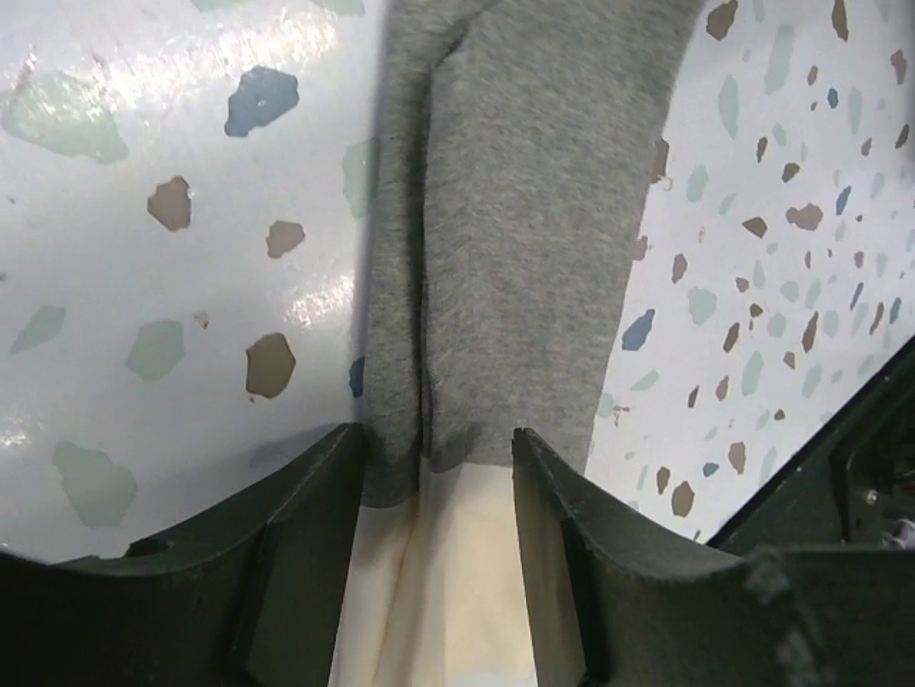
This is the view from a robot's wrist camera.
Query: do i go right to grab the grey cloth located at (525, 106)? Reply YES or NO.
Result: YES
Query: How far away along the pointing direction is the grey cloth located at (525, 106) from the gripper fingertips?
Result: 69 millimetres
